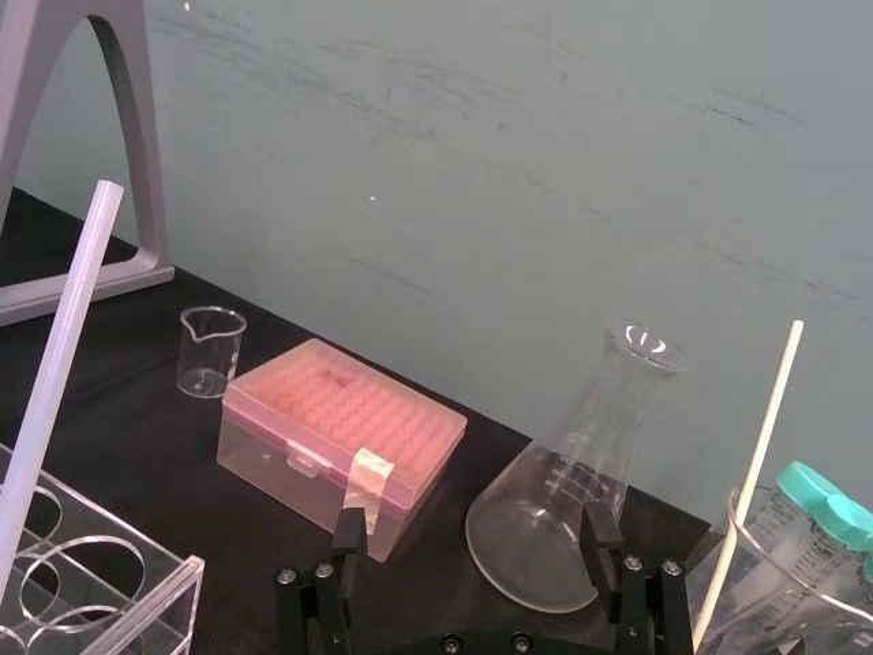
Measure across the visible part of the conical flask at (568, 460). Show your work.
Actual span ~ 15.5 cm
Opposite edges: (514, 600), (622, 321)
Span in pixels = sqrt((622 - 514)**2 + (600 - 321)**2) = 299 px
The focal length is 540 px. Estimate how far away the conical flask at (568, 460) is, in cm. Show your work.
Distance = focal length * actual span / span in pixels = 540 * 15.5 / 299 = 28.0 cm
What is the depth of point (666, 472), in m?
0.686
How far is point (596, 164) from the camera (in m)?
0.590
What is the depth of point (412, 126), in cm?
64.0
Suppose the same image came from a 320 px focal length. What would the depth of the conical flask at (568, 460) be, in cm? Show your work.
Distance = focal length * actual span / span in pixels = 320 * 15.5 / 299 = 16.6 cm
